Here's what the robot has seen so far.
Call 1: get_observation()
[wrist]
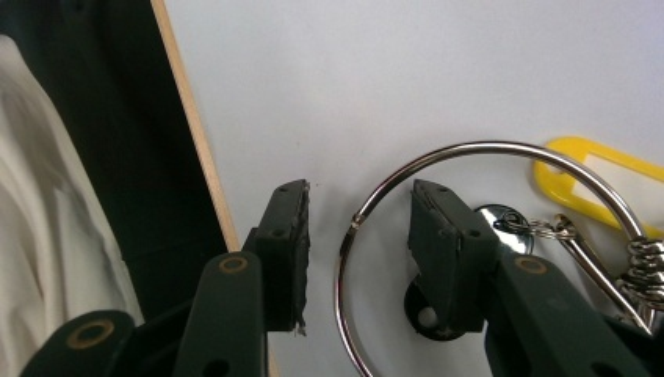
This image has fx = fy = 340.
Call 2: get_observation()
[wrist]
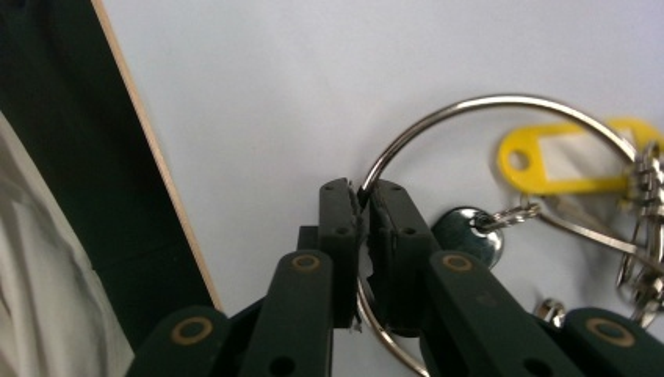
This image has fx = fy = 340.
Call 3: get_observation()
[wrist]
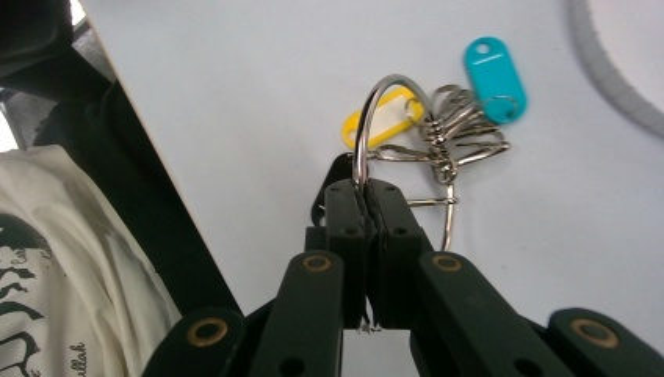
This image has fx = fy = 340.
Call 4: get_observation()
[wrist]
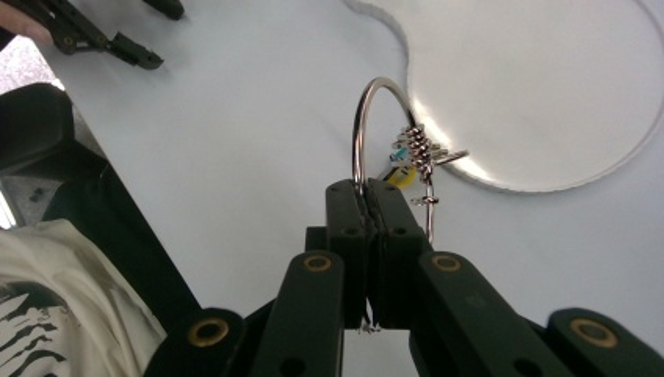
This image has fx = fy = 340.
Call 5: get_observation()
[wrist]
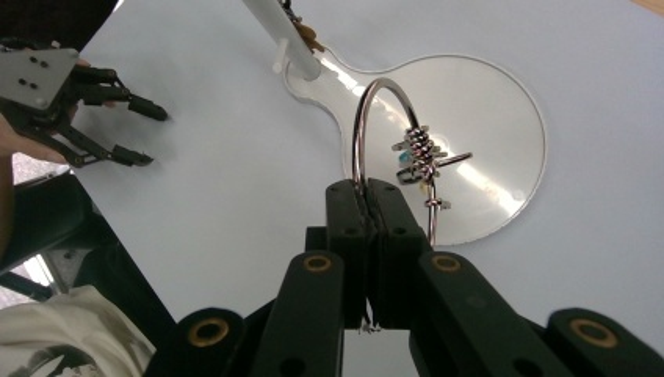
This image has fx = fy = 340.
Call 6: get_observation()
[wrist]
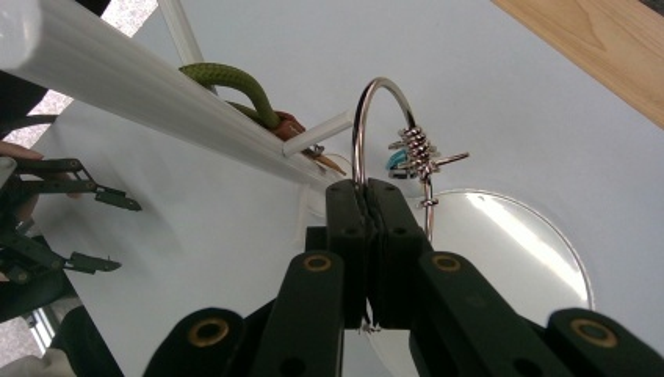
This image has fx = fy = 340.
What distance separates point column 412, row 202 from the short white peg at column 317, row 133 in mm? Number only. 156
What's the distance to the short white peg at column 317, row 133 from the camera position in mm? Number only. 156
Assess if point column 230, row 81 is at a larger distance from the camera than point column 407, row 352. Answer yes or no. No
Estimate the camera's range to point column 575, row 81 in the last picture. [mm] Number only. 269
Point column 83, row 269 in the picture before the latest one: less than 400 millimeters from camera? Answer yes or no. No
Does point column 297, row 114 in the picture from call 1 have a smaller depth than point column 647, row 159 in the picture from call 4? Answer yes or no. Yes
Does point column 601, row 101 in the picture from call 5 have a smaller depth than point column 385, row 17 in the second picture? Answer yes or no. No
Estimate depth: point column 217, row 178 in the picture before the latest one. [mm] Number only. 373
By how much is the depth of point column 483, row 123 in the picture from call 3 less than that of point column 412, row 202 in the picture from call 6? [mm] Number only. 111
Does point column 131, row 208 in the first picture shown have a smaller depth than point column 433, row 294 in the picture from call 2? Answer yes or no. No
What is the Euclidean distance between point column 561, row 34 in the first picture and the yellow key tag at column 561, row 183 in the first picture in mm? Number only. 49
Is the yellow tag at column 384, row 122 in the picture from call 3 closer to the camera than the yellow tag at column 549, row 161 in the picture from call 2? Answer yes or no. No
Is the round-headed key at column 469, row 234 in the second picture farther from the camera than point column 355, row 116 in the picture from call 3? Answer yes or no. No
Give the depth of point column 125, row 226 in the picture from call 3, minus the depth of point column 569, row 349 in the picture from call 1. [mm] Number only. 280
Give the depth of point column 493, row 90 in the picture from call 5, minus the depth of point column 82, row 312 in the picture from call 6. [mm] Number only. -219
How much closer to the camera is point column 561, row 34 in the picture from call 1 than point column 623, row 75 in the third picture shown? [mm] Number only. 46
